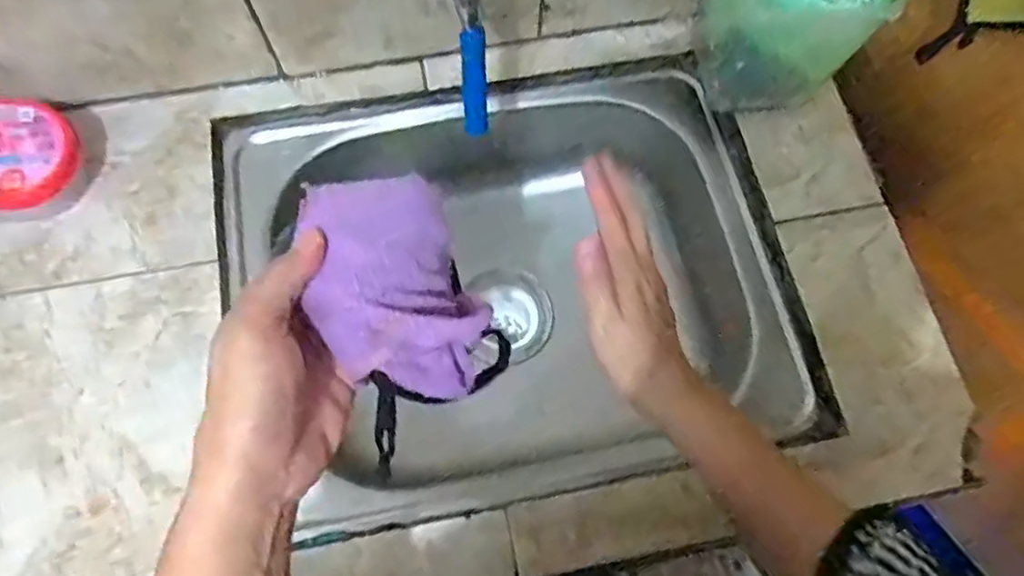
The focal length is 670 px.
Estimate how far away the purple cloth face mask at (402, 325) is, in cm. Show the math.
Edge pixels: (418, 175), (381, 474)
Physical size: about 16.0 cm
Size in pixels = sqrt((418 - 381)^2 + (474 - 175)^2) = 301 px
Distance from the camera = focal length * physical size / size in pixels = 670 * 16.0 / 301 = 35.6 cm
